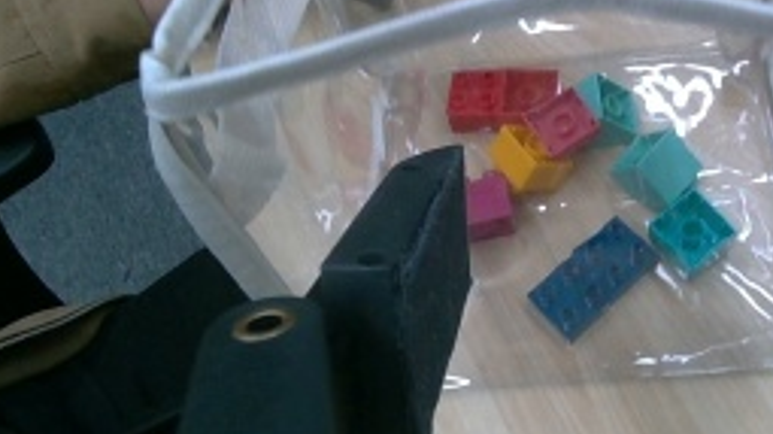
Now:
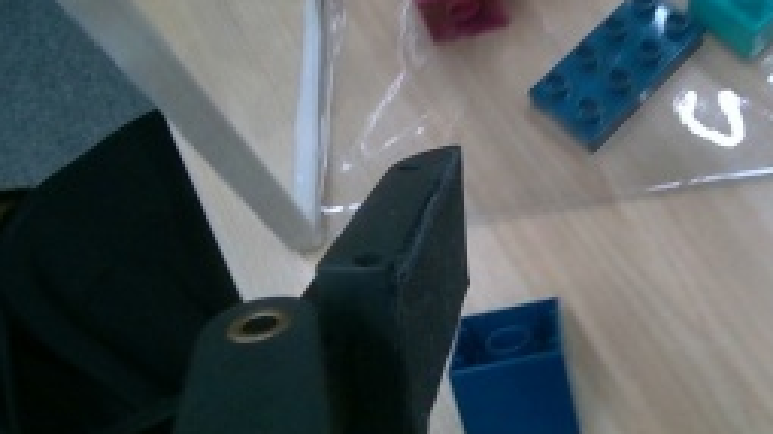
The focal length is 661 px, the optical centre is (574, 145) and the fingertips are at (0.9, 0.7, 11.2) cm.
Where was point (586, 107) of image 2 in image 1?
[569, 308]
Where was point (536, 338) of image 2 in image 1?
out of view
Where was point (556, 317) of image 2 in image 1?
out of view
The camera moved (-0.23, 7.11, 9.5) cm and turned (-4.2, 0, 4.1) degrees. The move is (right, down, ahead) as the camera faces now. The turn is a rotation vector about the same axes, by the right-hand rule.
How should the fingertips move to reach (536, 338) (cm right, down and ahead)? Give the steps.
Same point in image 1: out of view, so can't triangulate
Estimated depth ≈ 19.7 cm
Right of the camera = (x - centre x) × depth / focal length = (536 - 574) × 19.7 / 661 = -1.1 cm
Down from the camera = (y - centre y) × depth / focal length = (338 - 145) × 19.7 / 661 = 5.8 cm
From the fingertips = (right, down, depth) - fingertips = (-1.1, 5.8, 19.7) - (0.9, 0.7, 11.2) = (-2.0, 5.1, 8.5) cm
Between the fingers? no
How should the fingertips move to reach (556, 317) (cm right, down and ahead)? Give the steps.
Same point in image 1: out of view, so can't triangulate
Estimated depth ≈ 19.2 cm
Right of the camera = (x - centre x) × depth / focal length = (556 - 574) × 19.2 / 661 = -0.5 cm
Down from the camera = (y - centre y) × depth / focal length = (317 - 145) × 19.2 / 661 = 5.0 cm
From the fingertips = (right, down, depth) - fingertips = (-0.5, 5.0, 19.2) - (0.9, 0.7, 11.2) = (-1.4, 4.3, 8.0) cm
Between the fingers? no
